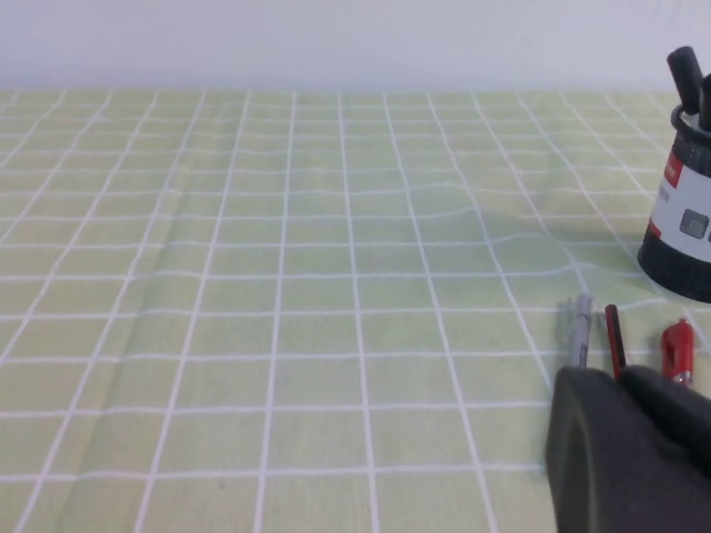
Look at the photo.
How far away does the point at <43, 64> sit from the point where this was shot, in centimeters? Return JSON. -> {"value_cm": 72.5}
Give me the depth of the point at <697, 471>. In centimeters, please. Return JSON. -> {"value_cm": 7.9}
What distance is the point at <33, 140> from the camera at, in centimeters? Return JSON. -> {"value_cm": 61.6}
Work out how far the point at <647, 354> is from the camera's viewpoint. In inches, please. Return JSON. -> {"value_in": 14.6}
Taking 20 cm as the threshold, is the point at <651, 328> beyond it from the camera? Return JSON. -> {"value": true}
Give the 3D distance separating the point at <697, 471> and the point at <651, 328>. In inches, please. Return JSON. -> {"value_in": 13.3}
